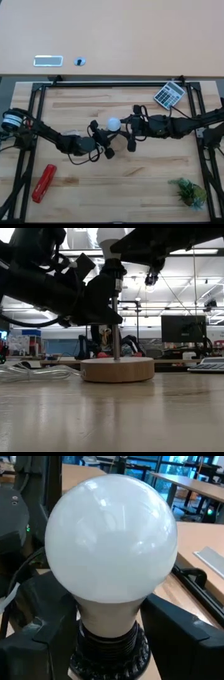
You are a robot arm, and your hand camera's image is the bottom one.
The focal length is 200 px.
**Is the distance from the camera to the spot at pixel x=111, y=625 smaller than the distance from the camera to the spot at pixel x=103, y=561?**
no

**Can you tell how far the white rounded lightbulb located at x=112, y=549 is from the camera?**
Close to 7.2cm.

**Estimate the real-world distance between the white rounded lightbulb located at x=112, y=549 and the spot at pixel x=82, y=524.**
Straight line: 1.4cm.

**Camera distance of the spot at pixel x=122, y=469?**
Its depth is about 336.2cm.

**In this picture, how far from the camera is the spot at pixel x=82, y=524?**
It's roughly 7.3cm from the lens.

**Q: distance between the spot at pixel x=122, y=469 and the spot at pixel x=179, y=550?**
It's about 301.2cm.

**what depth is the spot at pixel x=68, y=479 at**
It's roughly 178.8cm from the lens.

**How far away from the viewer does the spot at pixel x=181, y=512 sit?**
It's about 363.6cm away.

